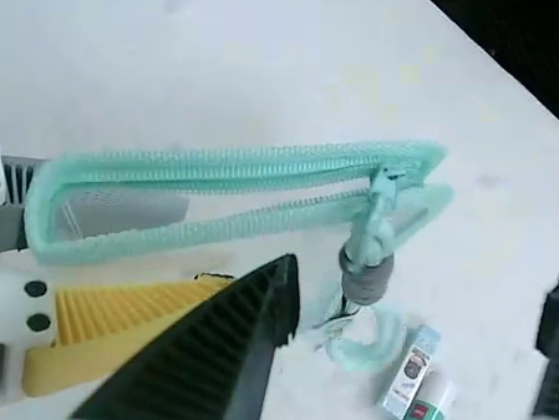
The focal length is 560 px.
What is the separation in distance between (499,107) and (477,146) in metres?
0.05

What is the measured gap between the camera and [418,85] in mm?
479

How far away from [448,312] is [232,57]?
25.6 cm

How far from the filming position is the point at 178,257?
0.38 metres

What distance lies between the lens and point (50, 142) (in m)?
0.39

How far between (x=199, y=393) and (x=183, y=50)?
0.39 metres

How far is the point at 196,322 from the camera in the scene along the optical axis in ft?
0.37

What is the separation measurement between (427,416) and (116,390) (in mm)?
311

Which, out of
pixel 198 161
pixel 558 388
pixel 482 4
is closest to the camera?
pixel 558 388

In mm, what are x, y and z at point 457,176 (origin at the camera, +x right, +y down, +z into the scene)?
(144, -27, 449)

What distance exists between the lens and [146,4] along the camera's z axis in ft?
1.48

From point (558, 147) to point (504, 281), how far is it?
5.61 inches

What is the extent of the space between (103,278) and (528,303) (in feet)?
0.98

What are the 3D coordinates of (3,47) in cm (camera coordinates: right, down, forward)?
(-19.5, -11.5, 40.9)

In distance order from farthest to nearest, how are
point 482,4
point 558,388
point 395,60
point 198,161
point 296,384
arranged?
point 482,4 → point 395,60 → point 296,384 → point 198,161 → point 558,388

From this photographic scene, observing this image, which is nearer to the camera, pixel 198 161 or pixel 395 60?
pixel 198 161

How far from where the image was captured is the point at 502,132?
473mm

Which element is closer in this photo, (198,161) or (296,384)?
(198,161)

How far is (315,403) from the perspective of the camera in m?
0.35

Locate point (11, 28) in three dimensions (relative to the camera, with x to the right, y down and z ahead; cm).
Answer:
(-19.3, -13.2, 41.7)

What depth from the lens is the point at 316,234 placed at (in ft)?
1.32

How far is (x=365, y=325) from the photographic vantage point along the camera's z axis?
1.248 feet
